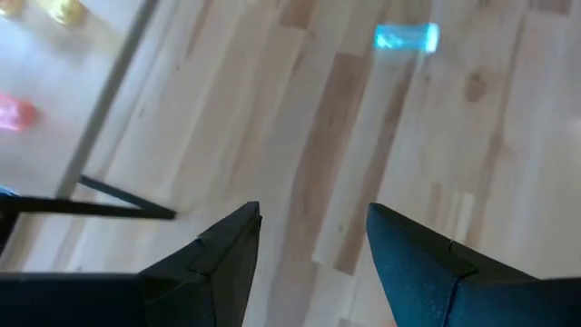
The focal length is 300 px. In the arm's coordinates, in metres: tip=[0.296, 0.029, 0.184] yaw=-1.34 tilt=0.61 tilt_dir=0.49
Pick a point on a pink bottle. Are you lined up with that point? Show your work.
Pink bottle: at (16, 109)
Where the gripper would land, going straight down: (337, 229)
Gap right in the picture ≈ -0.208 m
Gap up in the picture ≈ 0.078 m
Picture right, in the arm's axes = (cos(yaw), sin(yaw)) = (cos(-1.34), sin(-1.34)) = (0.229, -0.973)
Picture up, in the arm's axes = (-sin(yaw), cos(yaw)) = (0.973, 0.229)
Move = gap right × picture right + gap up × picture up = -0.208 × (0.229, -0.973) + 0.078 × (0.973, 0.229) = (0.028, 0.220) m
Goal = tip + move = (0.296, 0.029) + (0.028, 0.220) = (0.324, 0.249) m
Distance to move = √(0.028² + 0.220²) = 0.222 m
Lined up (within 0.02 m)? 0.222 ≥ 0.02, so no
